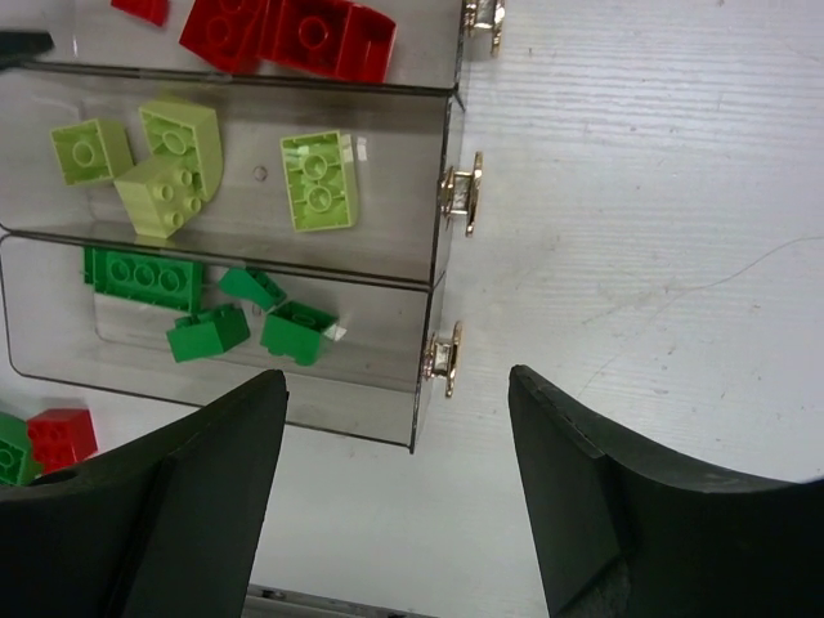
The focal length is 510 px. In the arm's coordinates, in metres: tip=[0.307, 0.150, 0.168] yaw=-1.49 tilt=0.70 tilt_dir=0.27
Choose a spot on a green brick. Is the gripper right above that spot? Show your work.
Green brick: at (318, 161)
Where the gripper would land: (433, 319)
Error right in the image ~ -0.062 m
Error up in the image ~ 0.074 m
Image right, in the arm's axes = (cos(yaw), sin(yaw)) = (cos(-1.49), sin(-1.49)) = (0.081, -0.997)
Image up, in the arm's axes = (-sin(yaw), cos(yaw)) = (0.997, 0.081)
Move = error right * image right + error up * image up = -0.062 * (0.081, -0.997) + 0.074 * (0.997, 0.081) = (0.069, 0.068) m
New position = tip + move = (0.307, 0.150) + (0.069, 0.068) = (0.376, 0.218) m
Distance to move = sqrt(0.069**2 + 0.068**2) = 0.097 m
Lined up (within 0.02 m)? 0.097 >= 0.02, so no
